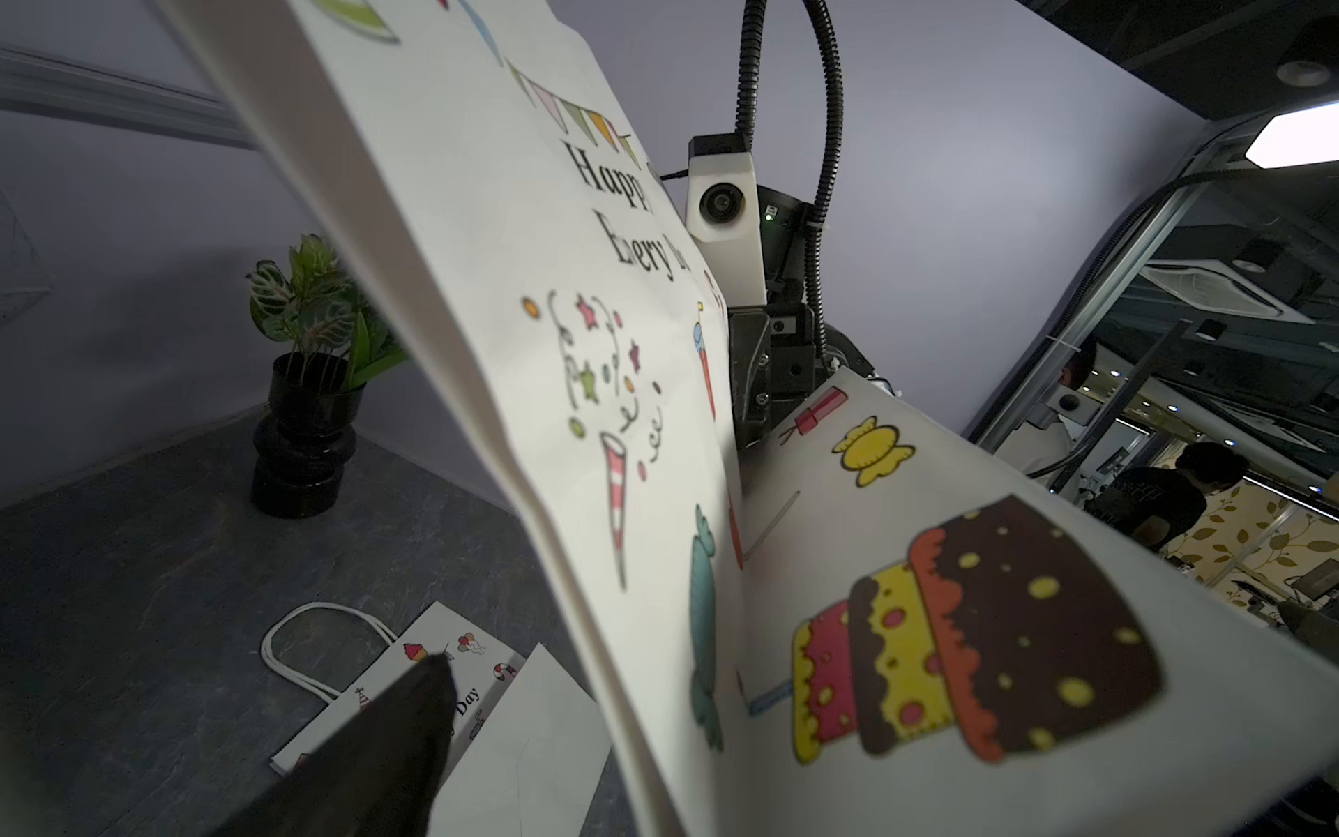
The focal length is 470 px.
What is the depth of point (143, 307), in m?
0.52
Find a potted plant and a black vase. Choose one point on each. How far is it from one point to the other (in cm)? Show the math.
Potted plant: at (314, 312), depth ≈ 53.4 cm
Black vase: at (304, 440), depth ≈ 56.3 cm
Offset in the image plane ≈ 14.2 cm
Depth offset = 56.3 − 53.4 = 2.9 cm
Straight-line distance = √(offset in the image plane² + depth offset²) = √(14.2² + 2.9²) = 14.5 cm
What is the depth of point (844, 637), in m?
0.08
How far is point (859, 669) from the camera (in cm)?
7.5
